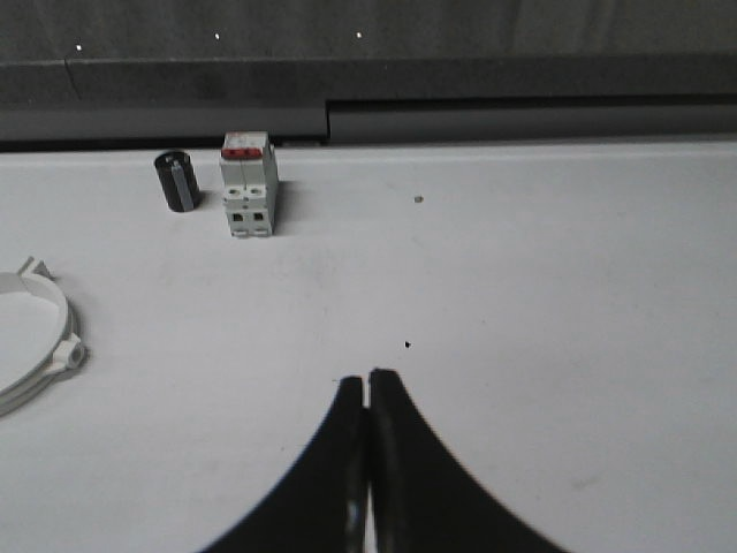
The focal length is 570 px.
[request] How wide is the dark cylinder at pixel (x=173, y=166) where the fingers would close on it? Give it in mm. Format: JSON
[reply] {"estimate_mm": 27}
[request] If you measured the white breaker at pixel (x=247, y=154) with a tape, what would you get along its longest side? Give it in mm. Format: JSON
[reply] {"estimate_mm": 84}
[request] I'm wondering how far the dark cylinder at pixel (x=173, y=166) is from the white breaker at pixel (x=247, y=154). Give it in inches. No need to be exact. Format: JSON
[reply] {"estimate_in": 3}
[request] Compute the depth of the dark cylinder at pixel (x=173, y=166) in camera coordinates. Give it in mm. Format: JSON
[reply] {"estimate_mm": 478}
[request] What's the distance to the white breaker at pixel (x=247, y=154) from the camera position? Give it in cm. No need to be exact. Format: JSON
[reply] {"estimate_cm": 44}
